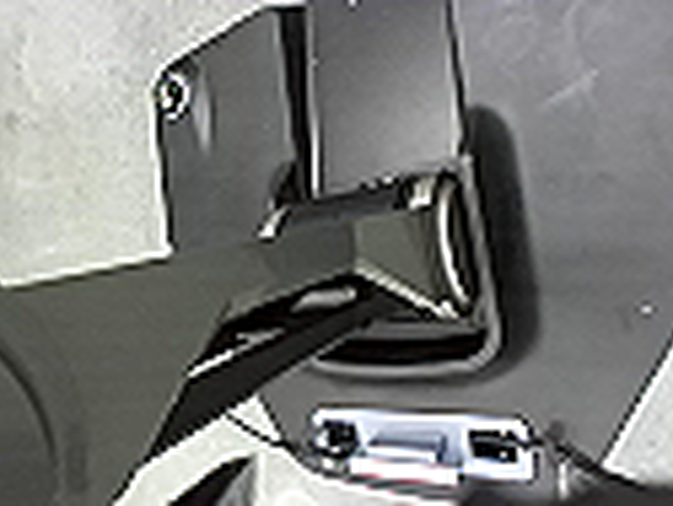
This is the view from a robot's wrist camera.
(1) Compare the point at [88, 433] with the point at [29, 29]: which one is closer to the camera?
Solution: the point at [88, 433]
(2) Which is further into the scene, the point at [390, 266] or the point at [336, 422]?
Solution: the point at [336, 422]
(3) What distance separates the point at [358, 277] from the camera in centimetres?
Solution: 35.4 centimeters
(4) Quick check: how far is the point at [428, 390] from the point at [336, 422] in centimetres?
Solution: 11.8 centimeters
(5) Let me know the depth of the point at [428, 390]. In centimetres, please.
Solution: 45.3 centimeters
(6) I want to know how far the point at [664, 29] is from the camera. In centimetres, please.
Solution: 34.9 centimeters
